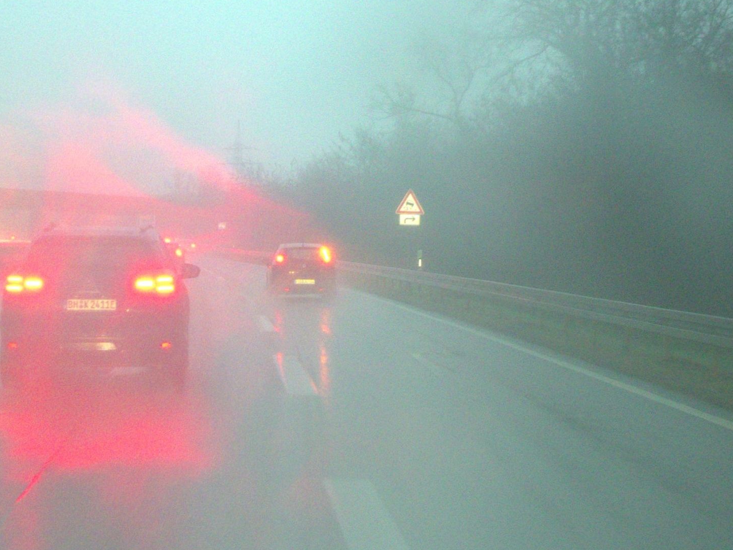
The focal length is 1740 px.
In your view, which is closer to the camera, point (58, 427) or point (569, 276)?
point (58, 427)

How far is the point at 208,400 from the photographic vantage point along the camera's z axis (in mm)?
16054

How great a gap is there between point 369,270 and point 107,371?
34890 millimetres

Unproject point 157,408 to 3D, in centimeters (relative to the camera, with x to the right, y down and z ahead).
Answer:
(-192, 122, 1593)

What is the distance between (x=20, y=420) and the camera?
1570 cm

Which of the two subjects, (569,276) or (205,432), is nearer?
(205,432)

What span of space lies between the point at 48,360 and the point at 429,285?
3514 centimetres

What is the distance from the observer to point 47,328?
15.8 m

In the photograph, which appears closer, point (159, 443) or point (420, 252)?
point (159, 443)

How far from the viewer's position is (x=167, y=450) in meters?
15.8

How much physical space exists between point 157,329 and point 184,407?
2.48ft

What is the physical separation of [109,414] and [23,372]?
88cm

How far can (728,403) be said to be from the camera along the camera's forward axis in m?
16.5

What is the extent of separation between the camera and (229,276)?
52.5 ft

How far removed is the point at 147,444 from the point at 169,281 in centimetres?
149

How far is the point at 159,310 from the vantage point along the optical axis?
1589 cm

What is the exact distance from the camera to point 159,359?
52.1 feet

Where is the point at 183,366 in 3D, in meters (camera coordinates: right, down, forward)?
(-1.69, 0.83, 15.97)

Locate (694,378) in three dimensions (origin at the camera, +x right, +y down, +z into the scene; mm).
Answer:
(3586, 1121, 19018)

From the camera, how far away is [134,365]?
52.2ft

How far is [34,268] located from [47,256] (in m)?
0.17
